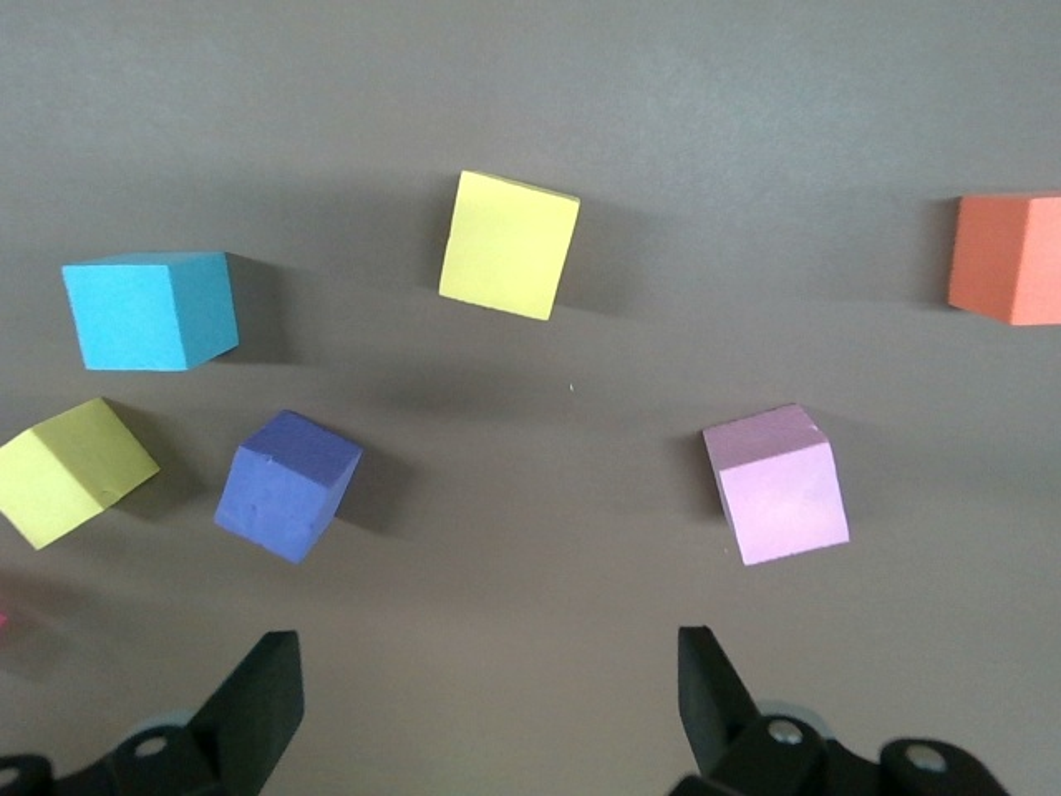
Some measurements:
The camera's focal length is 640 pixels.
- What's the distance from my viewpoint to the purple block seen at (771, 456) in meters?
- Approximately 0.343 m.
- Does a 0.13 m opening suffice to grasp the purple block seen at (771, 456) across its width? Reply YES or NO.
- YES
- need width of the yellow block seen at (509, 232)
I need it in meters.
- About 0.057 m across.
